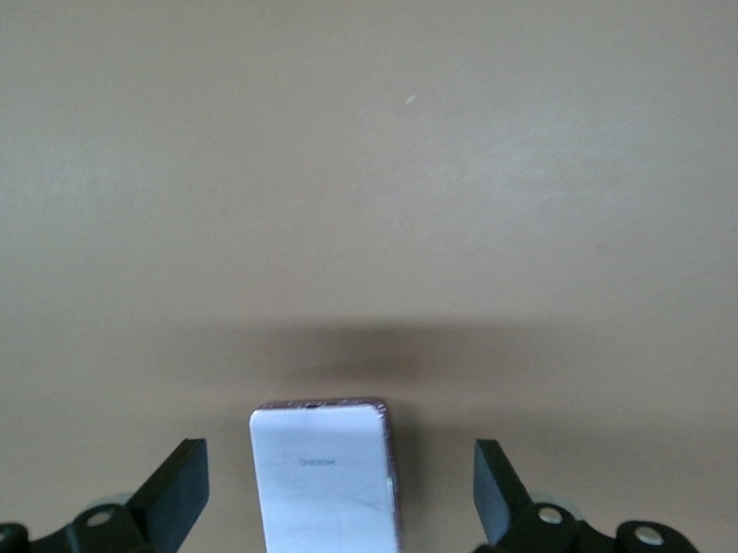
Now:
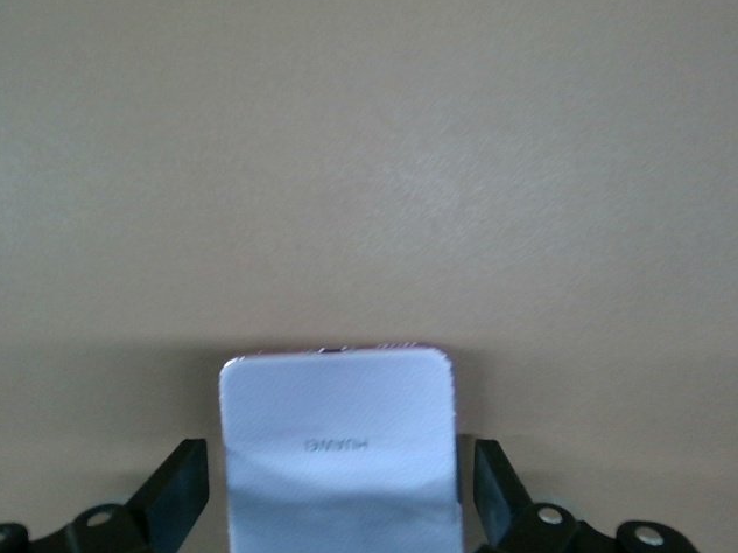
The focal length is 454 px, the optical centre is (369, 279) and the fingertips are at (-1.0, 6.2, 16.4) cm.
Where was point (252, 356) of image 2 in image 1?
[266, 409]
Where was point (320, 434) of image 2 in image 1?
[307, 456]
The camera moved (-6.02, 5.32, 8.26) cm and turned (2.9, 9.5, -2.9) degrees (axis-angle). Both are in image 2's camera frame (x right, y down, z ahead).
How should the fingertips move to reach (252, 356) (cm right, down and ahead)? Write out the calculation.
In image 1: (266, 409)
Lens distortion: small
Corrected for the turn = (266, 409) rotated by (-2.9, -9.5, 2.9) degrees = (173, 435)
Parallax in x = 173 - 252 = -79 px
Pixels from centre = 173 - 369 = -196 px
Depth = (focal length * move right - pixels from centre * move ahead) / parallax = (454 * (-6.02) - (-196) * 8.26) / (-79) = (-2733.08 - (-1618.96)) / (-79) = -1114.12 / (-79) = 14.1 cm
Right of the camera = (x - centre x) * depth / focal length = (252 - 369) * 14.1 / 454 = -3.6 cm
Down from the camera = (y - centre y) * depth / focal length = (356 - 279) * 14.1 / 454 = 2.4 cm
Offset = (right, down, depth) - fingertips = (-3.6, 2.4, 14.1) - (-1.0, 6.2, 16.4) = (-2.6, -3.8, -2.3) cm
Between the fingers? no
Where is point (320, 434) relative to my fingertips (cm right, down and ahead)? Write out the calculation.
In image 1: (307, 456)
Lens distortion: small
Corrected for the turn = (307, 456) rotated by (-2.9, -9.5, 2.9) degrees = (215, 485)
Parallax in x = 215 - 320 = -105 px
Pixels from centre = 215 - 369 = -154 px
Depth = (focal length * move right - pixels from centre * move ahead) / parallax = (454 * (-6.02) - (-154) * 8.26) / (-105) = (-2733.08 - (-1272.04)) / (-105) = -1461.04 / (-105) = 13.9 cm
Right of the camera = (x - centre x) * depth / focal length = (320 - 369) * 13.9 / 454 = -1.5 cm
Down from the camera = (y - centre y) * depth / focal length = (434 - 279) * 13.9 / 454 = 4.7 cm
Offset = (right, down, depth) - fingertips = (-1.5, 4.7, 13.9) - (-1.0, 6.2, 16.4) = (-0.5, -1.5, -2.5) cm
Between the fingers? maybe
